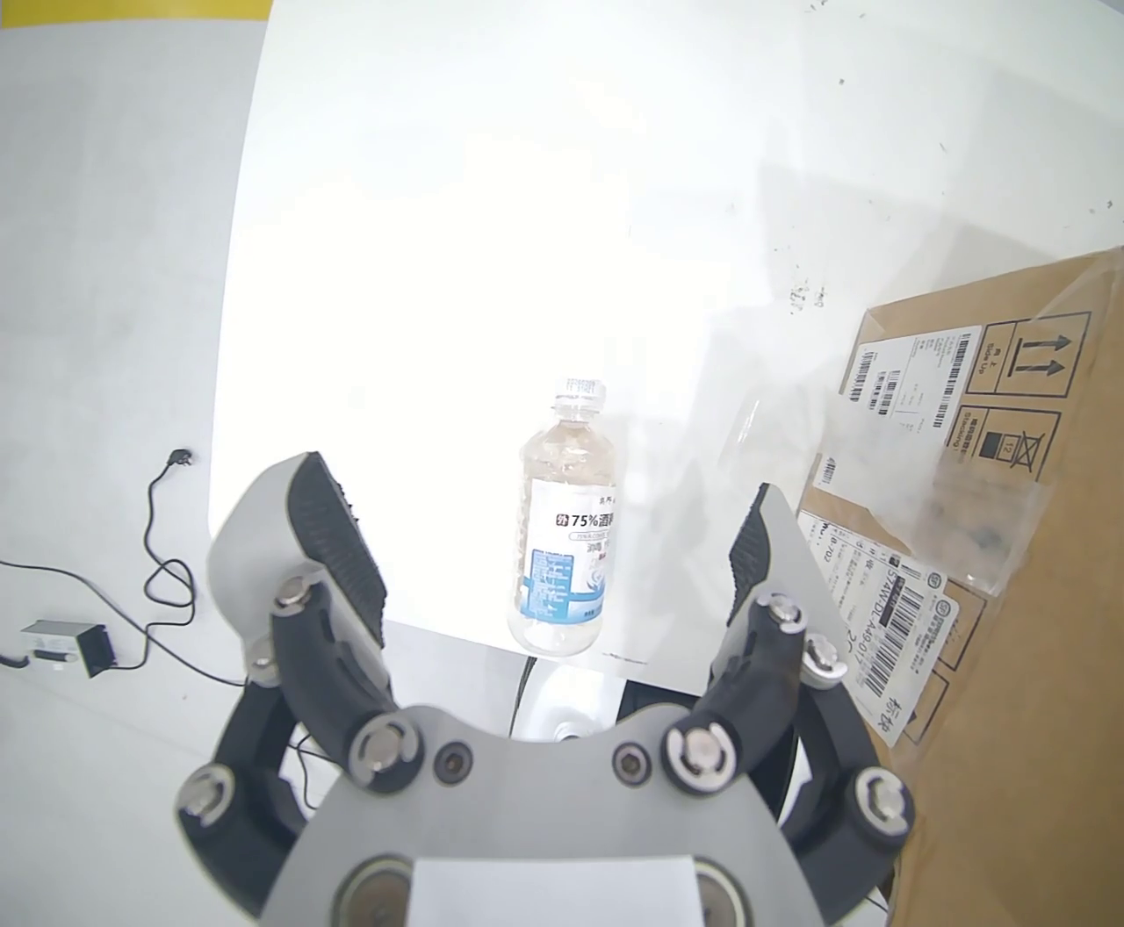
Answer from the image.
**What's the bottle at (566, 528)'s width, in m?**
0.061 m

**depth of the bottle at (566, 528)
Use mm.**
255 mm

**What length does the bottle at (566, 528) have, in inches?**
7.3 in

